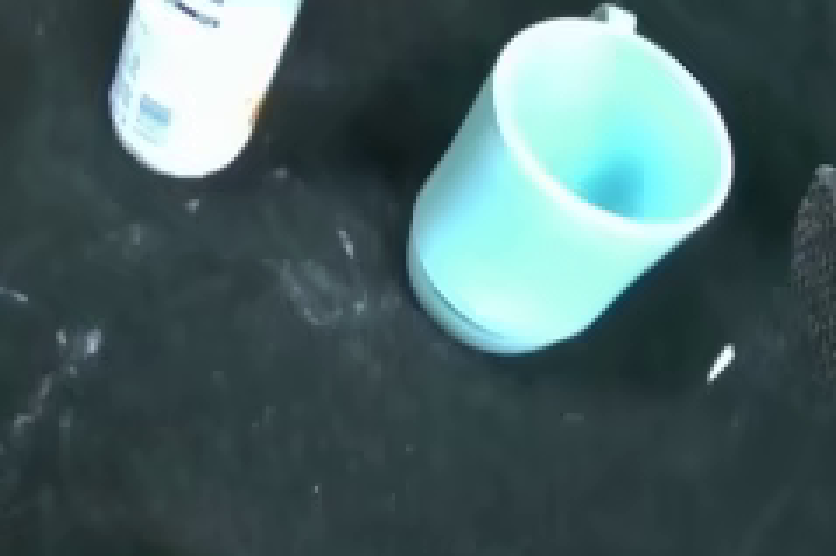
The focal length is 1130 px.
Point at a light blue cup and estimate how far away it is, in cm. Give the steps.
Location: (631, 127)
Edges: (427, 312), (674, 64)
Size in the image = √((674 − 427)² + (312 − 64)²) = 350 px
Physical size ≈ 11.3 cm
Distance from the camera = focal length × physical size ÷ size in the image = 1130 × 11.3 ÷ 350 = 36.5 cm
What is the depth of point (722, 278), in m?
0.45
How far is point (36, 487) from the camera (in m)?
0.33
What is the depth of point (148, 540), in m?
0.33
